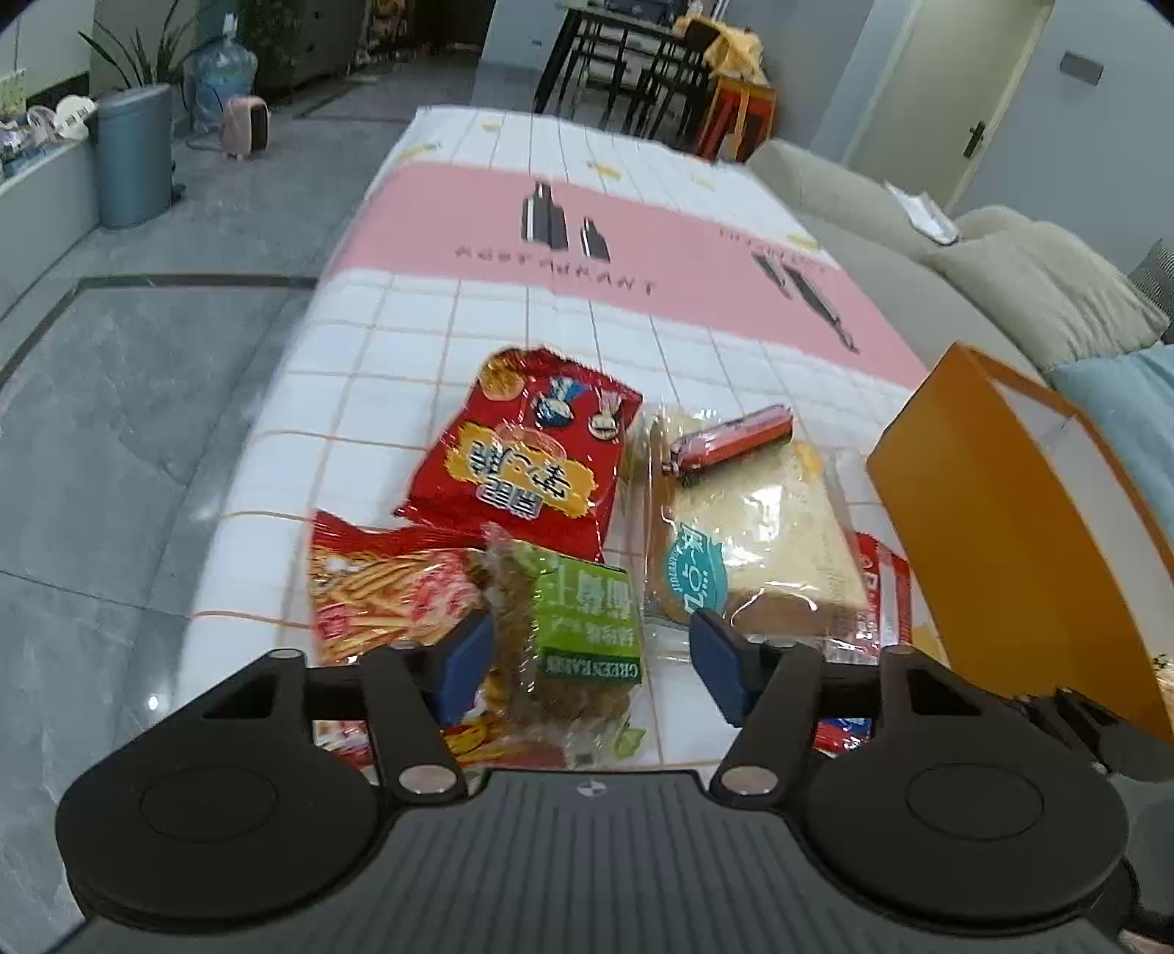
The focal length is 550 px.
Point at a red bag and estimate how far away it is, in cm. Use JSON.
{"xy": [527, 459], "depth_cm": 22.9}
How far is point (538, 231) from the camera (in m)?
0.441
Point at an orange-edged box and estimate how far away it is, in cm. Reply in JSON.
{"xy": [1041, 558], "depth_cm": 20.2}
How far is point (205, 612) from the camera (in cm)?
17.0
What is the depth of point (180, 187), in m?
1.097
